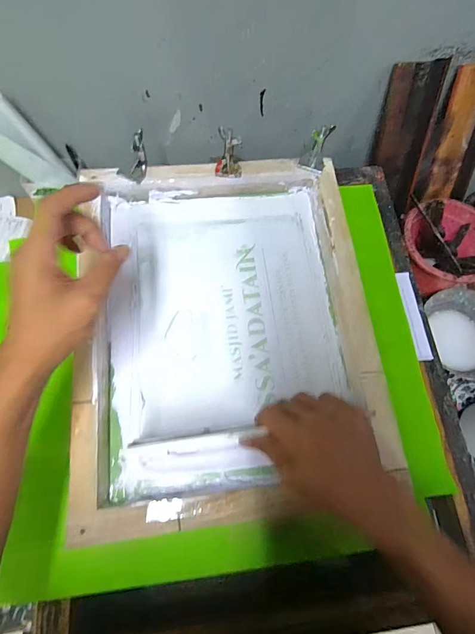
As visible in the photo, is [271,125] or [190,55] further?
[271,125]

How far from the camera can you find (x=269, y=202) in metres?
0.54

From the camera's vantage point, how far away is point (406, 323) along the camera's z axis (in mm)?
485

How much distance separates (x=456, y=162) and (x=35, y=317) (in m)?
0.70

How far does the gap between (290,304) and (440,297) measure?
0.980ft

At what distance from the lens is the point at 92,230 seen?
0.30 metres

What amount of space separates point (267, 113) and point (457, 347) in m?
0.51

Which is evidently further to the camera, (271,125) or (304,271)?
(271,125)

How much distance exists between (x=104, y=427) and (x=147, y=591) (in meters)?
0.18

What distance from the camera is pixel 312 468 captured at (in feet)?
1.01

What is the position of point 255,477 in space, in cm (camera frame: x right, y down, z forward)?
(2.0, 18.0, 40.0)

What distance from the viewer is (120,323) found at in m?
0.46

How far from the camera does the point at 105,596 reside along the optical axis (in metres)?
0.38

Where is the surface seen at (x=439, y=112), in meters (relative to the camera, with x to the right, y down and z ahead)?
(0.333, -0.337, 0.588)

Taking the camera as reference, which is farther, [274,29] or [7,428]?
[274,29]

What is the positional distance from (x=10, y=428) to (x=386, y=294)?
0.47m

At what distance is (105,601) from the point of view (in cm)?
37.4

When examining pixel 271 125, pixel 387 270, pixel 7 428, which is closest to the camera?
pixel 7 428

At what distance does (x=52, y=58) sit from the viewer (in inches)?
22.74

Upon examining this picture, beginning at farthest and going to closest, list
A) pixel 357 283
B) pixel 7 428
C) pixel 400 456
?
pixel 357 283 → pixel 400 456 → pixel 7 428

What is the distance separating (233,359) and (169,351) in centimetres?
8.2

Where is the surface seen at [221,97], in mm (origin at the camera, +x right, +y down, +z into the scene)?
(-26, -344, 560)

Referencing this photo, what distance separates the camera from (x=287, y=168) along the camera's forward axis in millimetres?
522
